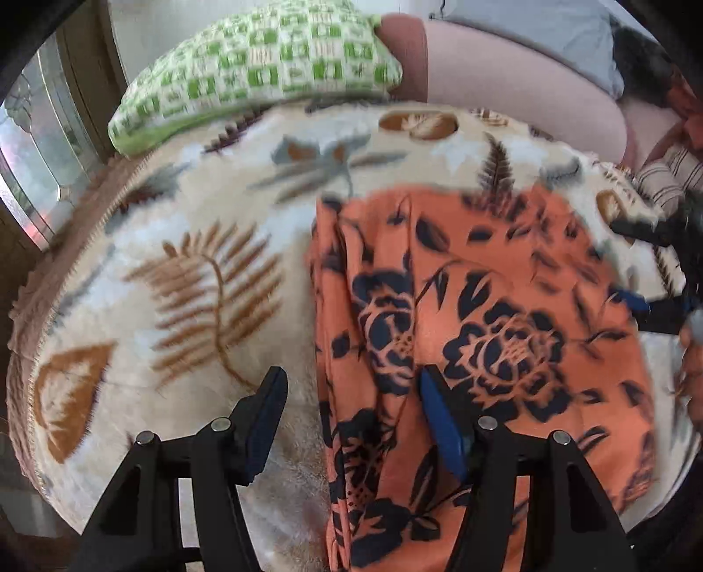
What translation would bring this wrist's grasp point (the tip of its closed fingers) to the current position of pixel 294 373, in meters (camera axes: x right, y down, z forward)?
(-0.030, 0.004, 0.011)

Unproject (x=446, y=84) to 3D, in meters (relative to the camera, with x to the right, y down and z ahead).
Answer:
(0.191, -0.432, 0.379)

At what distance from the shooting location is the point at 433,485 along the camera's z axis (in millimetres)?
83

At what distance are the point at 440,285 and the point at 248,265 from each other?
0.435 ft

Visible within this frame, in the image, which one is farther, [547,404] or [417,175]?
[417,175]

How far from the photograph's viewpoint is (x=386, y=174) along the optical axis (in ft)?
0.816

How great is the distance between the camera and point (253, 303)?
166 millimetres

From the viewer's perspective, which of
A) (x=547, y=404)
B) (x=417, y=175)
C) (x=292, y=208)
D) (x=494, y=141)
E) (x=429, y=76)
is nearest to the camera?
(x=547, y=404)

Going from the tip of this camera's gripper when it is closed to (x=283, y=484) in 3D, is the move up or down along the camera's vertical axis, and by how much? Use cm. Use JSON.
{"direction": "down", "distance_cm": 5.5}

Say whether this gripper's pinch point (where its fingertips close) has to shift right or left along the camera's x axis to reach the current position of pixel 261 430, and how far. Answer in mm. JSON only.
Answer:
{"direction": "left", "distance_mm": 30}

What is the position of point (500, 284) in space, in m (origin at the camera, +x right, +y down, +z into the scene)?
(0.079, -0.010, 0.126)

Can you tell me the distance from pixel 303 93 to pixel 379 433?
1.430 feet

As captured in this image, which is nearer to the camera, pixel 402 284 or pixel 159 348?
pixel 402 284

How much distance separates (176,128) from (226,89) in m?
0.109

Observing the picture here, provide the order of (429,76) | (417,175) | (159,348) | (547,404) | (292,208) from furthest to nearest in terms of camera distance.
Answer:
(429,76), (417,175), (292,208), (159,348), (547,404)

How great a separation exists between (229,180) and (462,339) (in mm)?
268

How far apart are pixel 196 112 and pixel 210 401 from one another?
40.7cm

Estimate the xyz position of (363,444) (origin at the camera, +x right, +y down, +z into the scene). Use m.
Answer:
(0.005, 0.056, 0.097)

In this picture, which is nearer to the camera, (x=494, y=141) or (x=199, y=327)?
(x=199, y=327)

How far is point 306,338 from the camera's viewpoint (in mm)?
154

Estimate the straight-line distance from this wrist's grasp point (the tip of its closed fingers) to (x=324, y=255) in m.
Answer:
0.060

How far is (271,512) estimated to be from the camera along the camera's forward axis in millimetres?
101

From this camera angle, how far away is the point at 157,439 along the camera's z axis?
0.062m

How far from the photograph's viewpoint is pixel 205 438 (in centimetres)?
6.6

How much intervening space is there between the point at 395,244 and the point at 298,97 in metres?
0.360

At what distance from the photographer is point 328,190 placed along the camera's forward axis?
0.759ft

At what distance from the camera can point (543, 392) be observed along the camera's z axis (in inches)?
3.90
